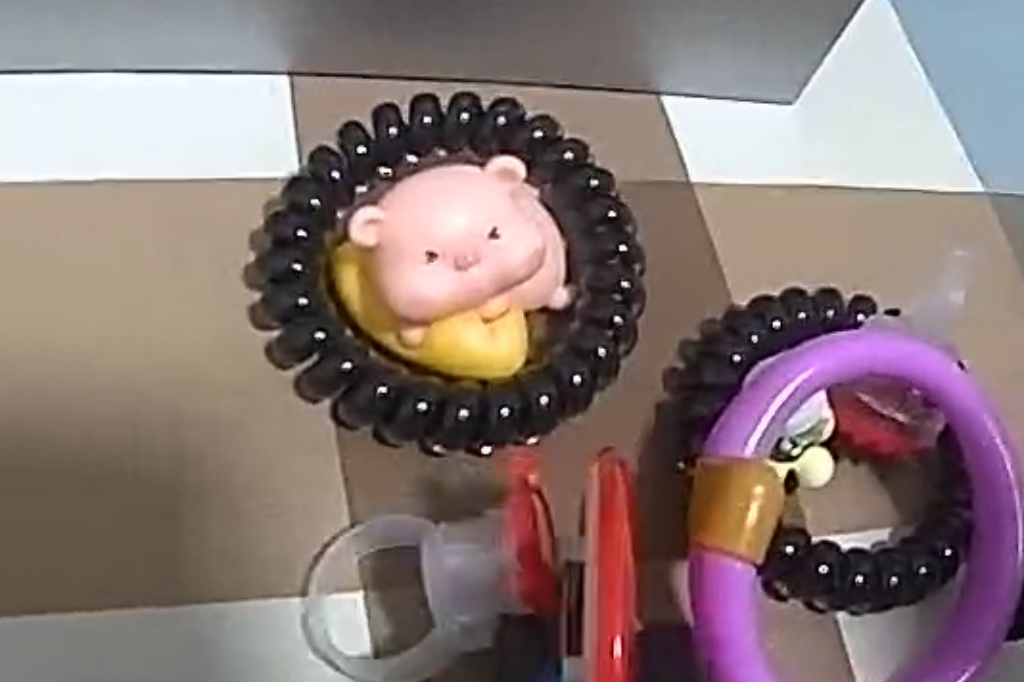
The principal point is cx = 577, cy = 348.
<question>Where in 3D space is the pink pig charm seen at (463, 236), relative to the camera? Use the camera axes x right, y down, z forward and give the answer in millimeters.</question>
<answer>(-15, -16, 142)</answer>
